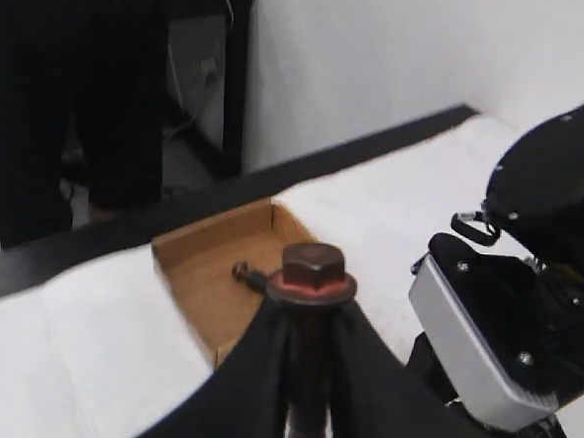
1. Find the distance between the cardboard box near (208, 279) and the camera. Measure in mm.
545 millimetres
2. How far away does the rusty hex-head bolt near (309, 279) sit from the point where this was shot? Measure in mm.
102 millimetres
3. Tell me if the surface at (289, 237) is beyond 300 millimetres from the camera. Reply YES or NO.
YES
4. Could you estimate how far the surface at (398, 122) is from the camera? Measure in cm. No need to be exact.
111 centimetres
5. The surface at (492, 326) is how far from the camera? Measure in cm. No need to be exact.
19 centimetres
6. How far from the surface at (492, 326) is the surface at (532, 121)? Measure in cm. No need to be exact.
76 centimetres
